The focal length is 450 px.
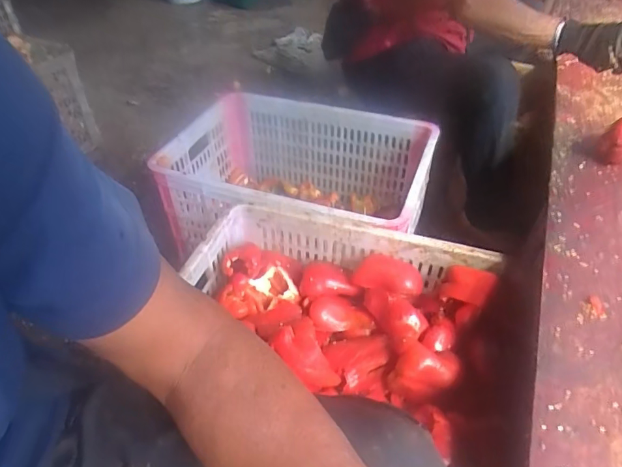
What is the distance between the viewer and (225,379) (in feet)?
0.984

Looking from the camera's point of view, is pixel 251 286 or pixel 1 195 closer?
pixel 1 195

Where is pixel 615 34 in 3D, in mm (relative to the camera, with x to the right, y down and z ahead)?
(513, -335, 768)

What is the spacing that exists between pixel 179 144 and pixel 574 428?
0.833 metres

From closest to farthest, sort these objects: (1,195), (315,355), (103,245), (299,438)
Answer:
(1,195), (103,245), (299,438), (315,355)

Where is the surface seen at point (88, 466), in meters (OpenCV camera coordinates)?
(-0.174, 0.183, 0.352)

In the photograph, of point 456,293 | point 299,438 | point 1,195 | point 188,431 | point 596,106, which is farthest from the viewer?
point 596,106

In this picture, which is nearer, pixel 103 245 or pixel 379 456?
pixel 103 245

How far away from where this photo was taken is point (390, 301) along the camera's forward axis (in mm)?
677

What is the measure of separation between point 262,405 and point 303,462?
4.2 cm

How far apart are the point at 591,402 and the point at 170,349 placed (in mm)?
417

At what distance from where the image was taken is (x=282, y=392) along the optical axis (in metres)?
0.301

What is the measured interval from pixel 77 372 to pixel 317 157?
82.3 cm

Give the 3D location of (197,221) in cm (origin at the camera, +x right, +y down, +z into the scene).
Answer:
(-24.2, -2.6, 95.3)

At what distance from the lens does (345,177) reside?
113.5cm

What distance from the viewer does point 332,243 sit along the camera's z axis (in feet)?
2.544

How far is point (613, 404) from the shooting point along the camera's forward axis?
0.458m

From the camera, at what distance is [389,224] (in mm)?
734

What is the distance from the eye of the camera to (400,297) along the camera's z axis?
2.279ft

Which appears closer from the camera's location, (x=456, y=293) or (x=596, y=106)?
(x=456, y=293)

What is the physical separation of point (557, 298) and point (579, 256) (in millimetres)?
90

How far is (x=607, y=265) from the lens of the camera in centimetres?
59.4

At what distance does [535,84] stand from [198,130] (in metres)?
0.943
